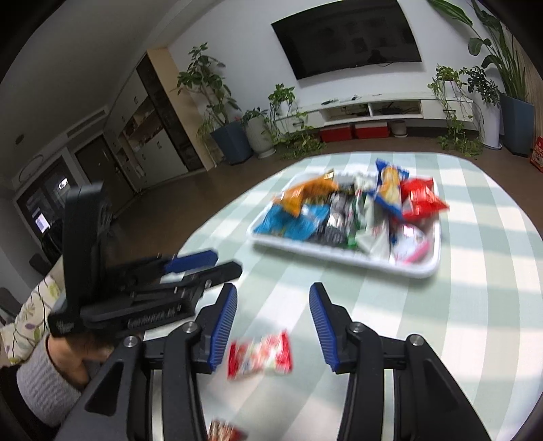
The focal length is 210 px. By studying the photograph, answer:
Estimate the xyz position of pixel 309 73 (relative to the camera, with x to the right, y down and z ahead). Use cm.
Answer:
(37.9, -166.0, 162.9)

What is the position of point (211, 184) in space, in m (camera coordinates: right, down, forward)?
(-0.738, -0.622, 2.396)

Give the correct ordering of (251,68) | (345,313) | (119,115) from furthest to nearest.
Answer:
(119,115) > (251,68) > (345,313)

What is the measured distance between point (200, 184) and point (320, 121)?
166.1 cm

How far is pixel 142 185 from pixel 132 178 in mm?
376

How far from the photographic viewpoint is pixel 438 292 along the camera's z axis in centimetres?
16.7

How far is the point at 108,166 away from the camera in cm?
380.7

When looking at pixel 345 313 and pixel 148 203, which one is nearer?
pixel 345 313

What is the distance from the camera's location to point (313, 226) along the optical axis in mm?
285

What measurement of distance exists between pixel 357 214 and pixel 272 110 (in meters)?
2.197

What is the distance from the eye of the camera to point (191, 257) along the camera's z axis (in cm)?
20.9

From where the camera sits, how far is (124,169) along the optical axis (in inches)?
162.22

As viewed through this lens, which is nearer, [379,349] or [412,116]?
[379,349]

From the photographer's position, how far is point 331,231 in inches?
10.52

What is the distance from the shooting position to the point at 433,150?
3.962 ft

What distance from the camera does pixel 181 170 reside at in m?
3.268

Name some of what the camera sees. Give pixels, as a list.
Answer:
- white tray [339, 260]
- grey sleeve [44, 380]

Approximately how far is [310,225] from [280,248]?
0.212 feet
